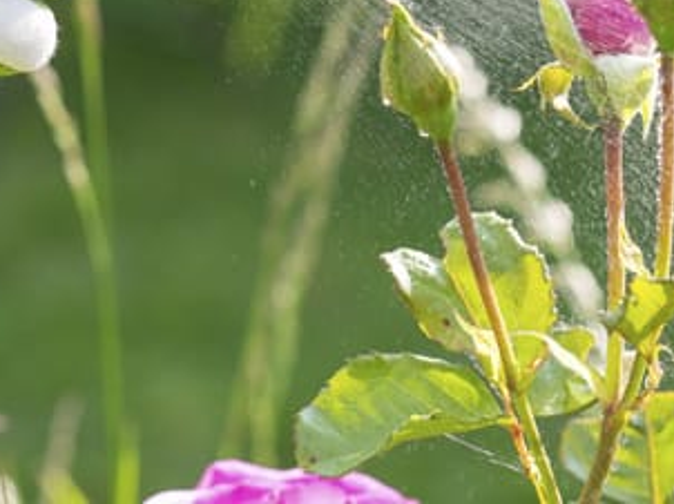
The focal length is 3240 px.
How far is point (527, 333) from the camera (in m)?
0.847
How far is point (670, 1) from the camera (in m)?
0.802
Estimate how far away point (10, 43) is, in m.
0.917
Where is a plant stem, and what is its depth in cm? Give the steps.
Position in the image: (614, 248)
Edges: (612, 409), (614, 119)
Span in the image = √((614 − 612)² + (409 − 119)²) = 290 px
Physical span ≈ 7.4 cm
Depth = focal length × physical span ÷ span in the image = 3240 × 7.4 ÷ 290 = 82.7 cm
